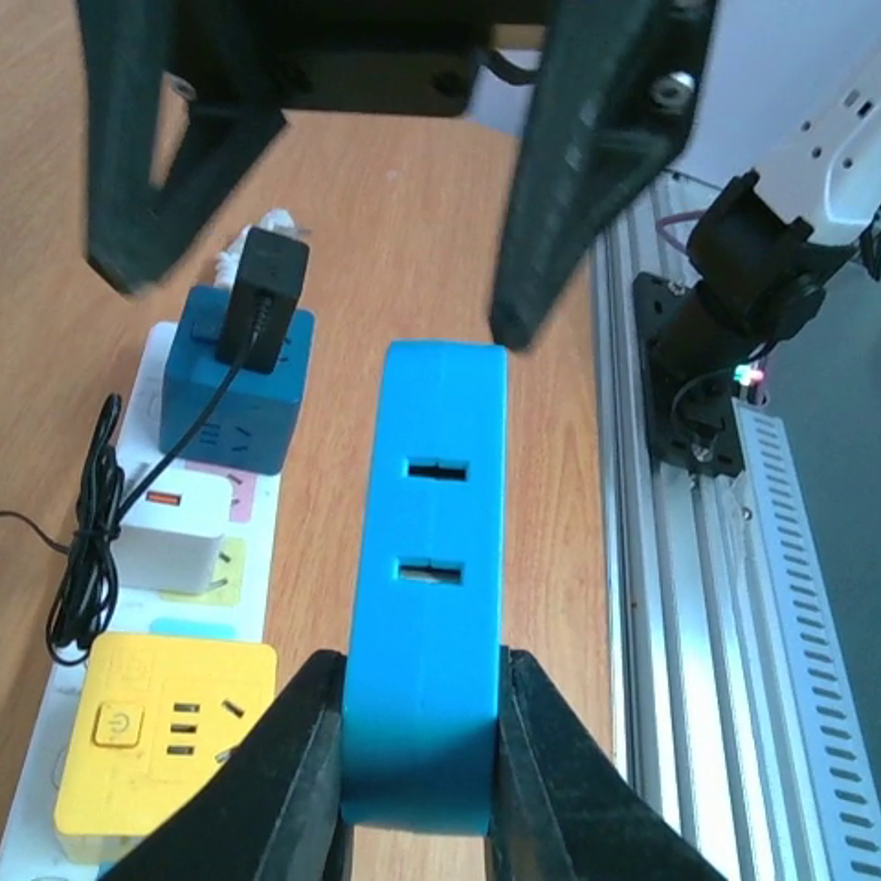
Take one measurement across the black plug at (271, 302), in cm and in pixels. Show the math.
Actual span ≈ 2.4 cm
Edge pixels: (232, 292), (294, 309)
Span in pixels = √((294 - 232)² + (309 - 292)²) = 64 px
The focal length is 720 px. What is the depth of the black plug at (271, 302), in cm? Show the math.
Depth = focal length · actual span / span in pixels = 720 · 2.4 / 64 = 27.0 cm
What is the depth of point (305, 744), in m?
0.07
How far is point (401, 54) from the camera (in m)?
0.16
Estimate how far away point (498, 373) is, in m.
0.09
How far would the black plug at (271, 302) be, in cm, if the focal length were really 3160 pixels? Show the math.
Depth = focal length · actual span / span in pixels = 3160 · 2.4 / 64 = 118.5 cm
